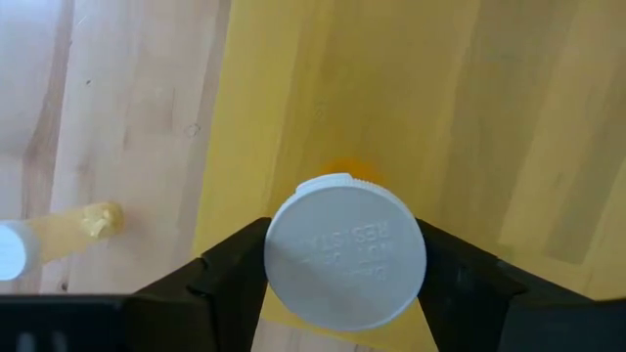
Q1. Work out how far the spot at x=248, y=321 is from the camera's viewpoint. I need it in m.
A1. 0.081

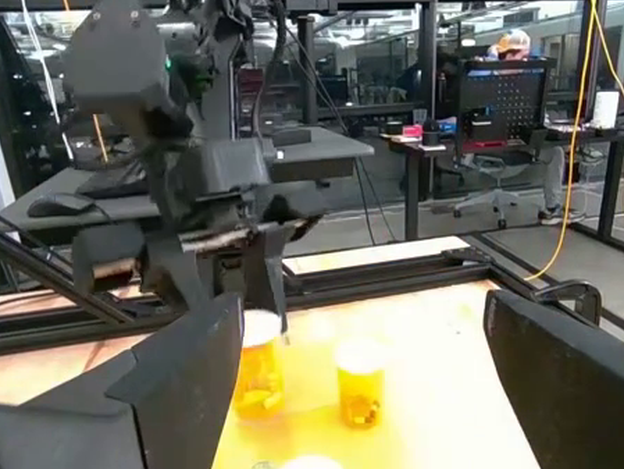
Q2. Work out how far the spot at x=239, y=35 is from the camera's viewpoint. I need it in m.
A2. 0.348

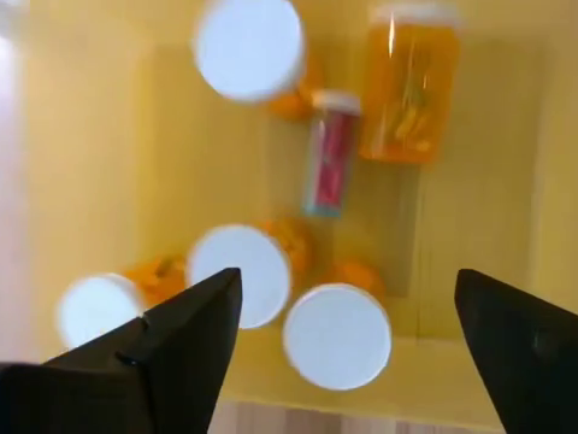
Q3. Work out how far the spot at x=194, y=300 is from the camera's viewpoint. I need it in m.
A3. 0.084

